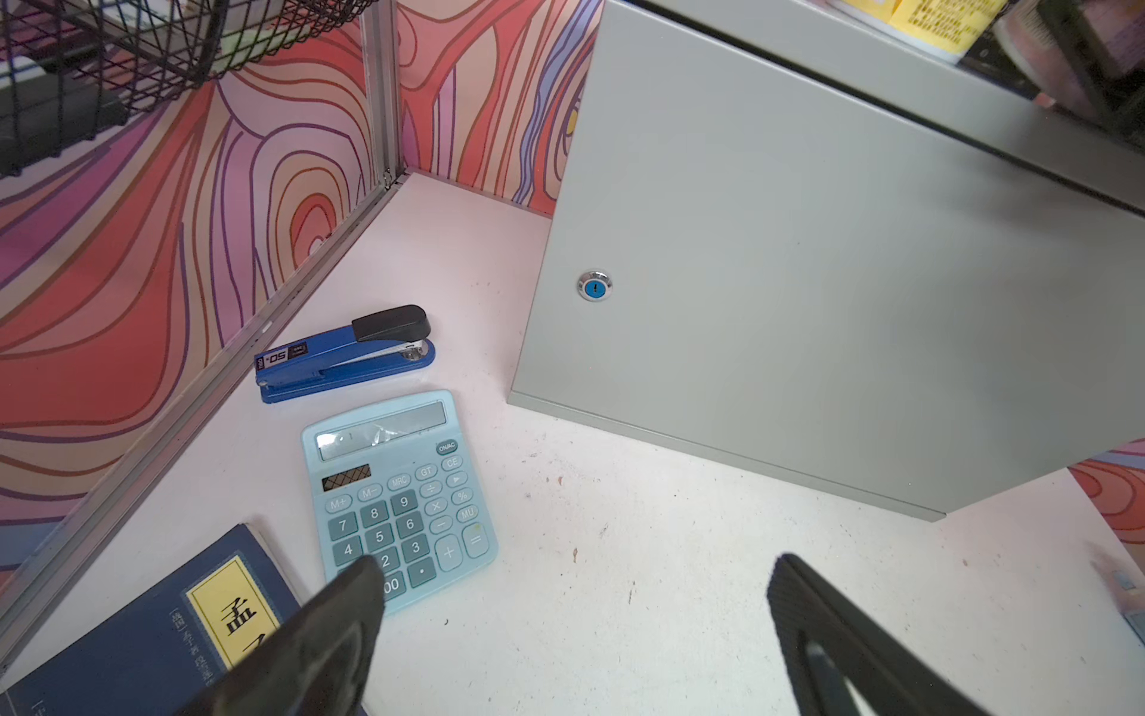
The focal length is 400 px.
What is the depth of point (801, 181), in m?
0.231
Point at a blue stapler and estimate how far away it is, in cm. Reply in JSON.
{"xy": [379, 346], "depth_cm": 38.0}
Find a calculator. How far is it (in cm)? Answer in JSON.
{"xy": [395, 485], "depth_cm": 32.1}
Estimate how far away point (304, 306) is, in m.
0.427
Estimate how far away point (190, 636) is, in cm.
24.7
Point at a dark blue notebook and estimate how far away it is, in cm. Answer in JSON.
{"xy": [164, 647], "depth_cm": 24.2}
